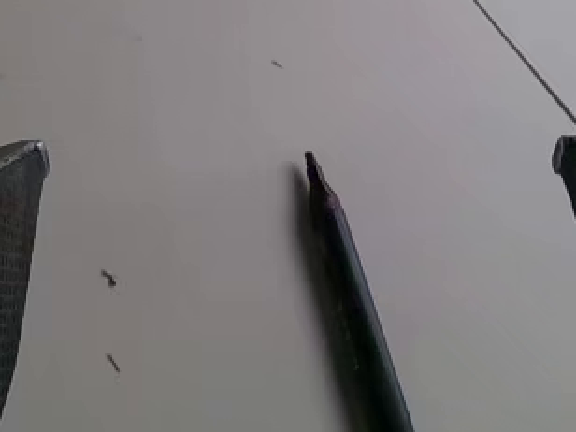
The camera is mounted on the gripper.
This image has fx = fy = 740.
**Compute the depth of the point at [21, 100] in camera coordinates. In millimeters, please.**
Roughly 221 millimeters.

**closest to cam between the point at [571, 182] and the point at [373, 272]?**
Pretty sure it's the point at [571, 182].

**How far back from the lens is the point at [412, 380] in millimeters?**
213 millimeters from the camera.

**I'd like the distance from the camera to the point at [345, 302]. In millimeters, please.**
217 millimeters.

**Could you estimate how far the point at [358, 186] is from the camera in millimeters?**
The camera is 244 millimeters from the point at [358, 186].

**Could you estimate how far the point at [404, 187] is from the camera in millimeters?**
Somewhere near 249 millimeters.

